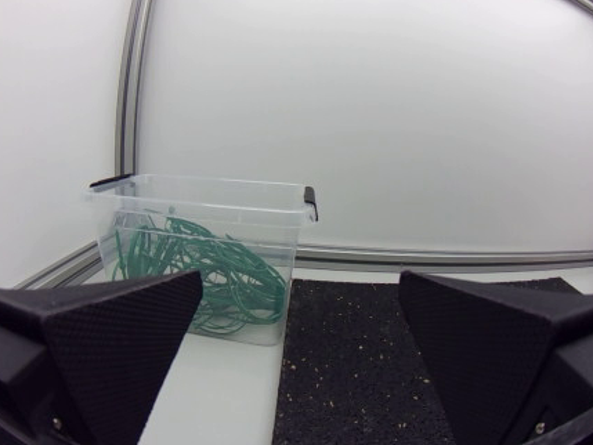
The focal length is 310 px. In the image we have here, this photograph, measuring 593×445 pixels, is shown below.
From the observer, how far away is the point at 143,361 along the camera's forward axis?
0.227 feet

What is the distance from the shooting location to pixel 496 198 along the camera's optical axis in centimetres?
61.5

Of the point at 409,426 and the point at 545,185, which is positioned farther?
the point at 545,185

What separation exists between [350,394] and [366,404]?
0.02 metres

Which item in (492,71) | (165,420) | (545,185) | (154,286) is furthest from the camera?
(545,185)

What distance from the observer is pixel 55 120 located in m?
0.37

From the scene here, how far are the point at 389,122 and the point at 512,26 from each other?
1.379 feet

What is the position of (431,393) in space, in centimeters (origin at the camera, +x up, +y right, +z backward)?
(-17.9, 13.7, -26.7)

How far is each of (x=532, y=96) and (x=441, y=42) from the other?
0.27 metres

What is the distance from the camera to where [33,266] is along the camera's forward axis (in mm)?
353

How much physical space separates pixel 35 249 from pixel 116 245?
18.7 centimetres

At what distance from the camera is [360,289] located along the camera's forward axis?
19.72 inches

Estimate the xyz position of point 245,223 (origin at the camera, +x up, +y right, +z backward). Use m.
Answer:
(-0.001, -0.050, -0.303)

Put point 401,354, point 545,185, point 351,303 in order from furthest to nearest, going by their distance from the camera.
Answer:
point 545,185 > point 351,303 > point 401,354

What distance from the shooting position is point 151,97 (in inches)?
22.91

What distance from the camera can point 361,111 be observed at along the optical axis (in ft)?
1.90

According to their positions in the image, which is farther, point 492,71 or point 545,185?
point 545,185

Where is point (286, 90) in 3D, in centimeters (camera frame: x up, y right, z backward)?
(25.7, -1.9, -57.3)

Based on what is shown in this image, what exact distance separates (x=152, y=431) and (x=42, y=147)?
41.8cm

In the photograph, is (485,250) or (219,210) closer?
(219,210)

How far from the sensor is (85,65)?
0.41 metres

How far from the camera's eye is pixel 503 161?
592mm

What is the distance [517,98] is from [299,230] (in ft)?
2.07
